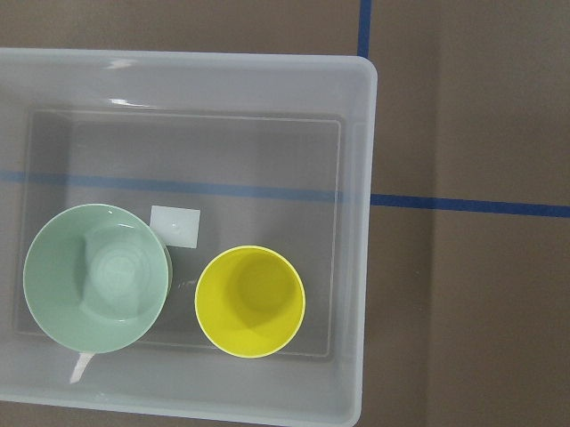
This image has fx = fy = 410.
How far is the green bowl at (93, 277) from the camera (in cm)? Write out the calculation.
True size ≈ 12.1 cm
Opposite edges: (35, 236), (154, 321)
Size in pixels = √((154 − 35)² + (321 − 236)²) = 146 px
Distance = focal length × true size / size in pixels = 410 × 12.1 / 146 = 34.0 cm
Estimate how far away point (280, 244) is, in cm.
36.7
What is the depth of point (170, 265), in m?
0.36
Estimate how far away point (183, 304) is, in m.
0.37
